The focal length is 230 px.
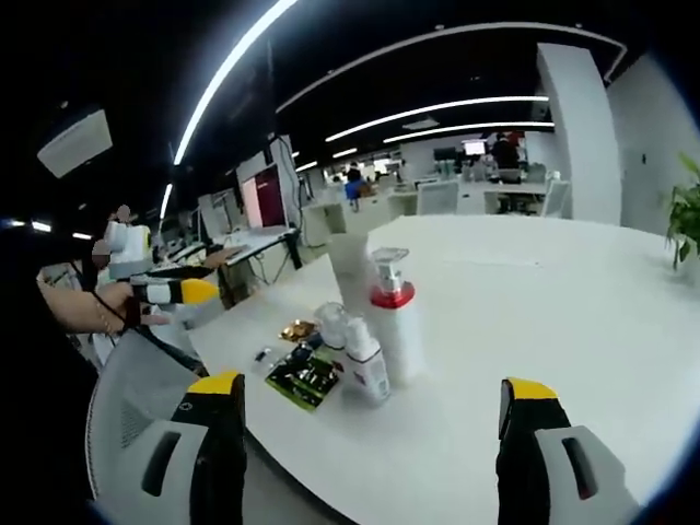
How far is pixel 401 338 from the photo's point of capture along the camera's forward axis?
22.9 centimetres

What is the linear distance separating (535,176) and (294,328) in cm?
399.6

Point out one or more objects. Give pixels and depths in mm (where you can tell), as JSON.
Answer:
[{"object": "clear-capped bottle", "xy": [330, 325]}, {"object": "red collar", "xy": [393, 296], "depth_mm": 216}, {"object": "tall white tube", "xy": [352, 273], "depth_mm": 245}, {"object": "small white bottle", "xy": [368, 363], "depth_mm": 212}]

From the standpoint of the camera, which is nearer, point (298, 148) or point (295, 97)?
point (295, 97)

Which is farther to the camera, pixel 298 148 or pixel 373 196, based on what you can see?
pixel 298 148

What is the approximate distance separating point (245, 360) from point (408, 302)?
1.055 ft

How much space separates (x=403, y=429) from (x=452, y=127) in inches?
225.86

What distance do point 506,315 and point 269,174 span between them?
2.632 feet

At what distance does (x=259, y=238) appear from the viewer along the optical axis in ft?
2.512

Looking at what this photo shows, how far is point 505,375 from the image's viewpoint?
0.226m

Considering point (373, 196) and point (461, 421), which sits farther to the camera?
point (373, 196)

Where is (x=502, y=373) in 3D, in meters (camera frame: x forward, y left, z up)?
(0.231, -0.176, -0.129)

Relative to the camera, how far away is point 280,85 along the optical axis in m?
2.515

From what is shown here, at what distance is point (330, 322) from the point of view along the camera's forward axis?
0.740 feet

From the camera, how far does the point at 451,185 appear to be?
180.8 cm

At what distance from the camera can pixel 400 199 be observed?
2.725 meters

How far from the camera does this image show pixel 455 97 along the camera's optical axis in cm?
343.3

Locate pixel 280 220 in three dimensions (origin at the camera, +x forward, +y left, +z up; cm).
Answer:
(74.7, 28.5, 17.7)
